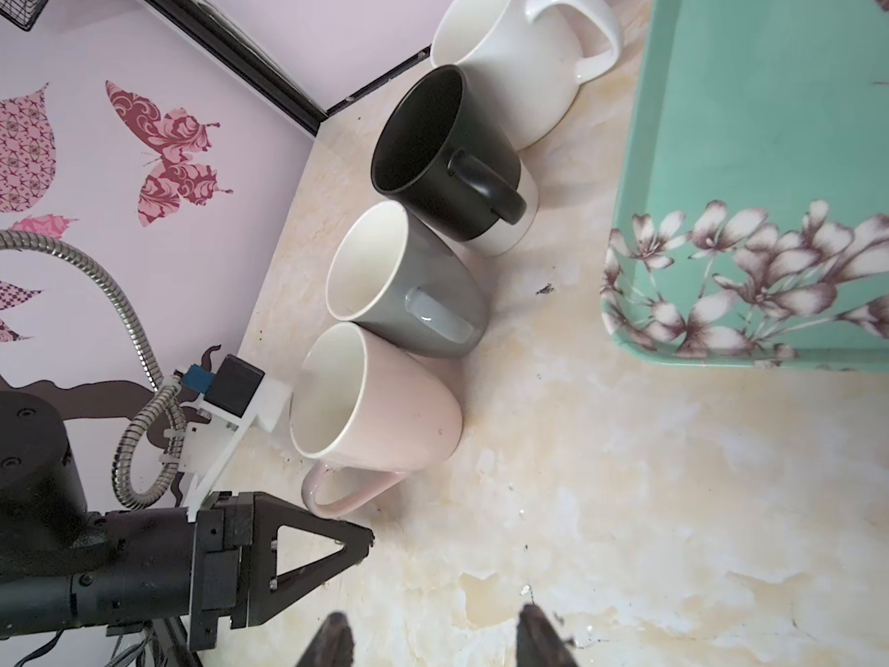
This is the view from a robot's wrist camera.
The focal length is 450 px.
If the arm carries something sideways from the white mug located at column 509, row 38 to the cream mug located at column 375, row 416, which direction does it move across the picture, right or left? left
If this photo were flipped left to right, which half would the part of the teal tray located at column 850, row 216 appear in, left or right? left
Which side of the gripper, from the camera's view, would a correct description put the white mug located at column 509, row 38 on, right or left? right
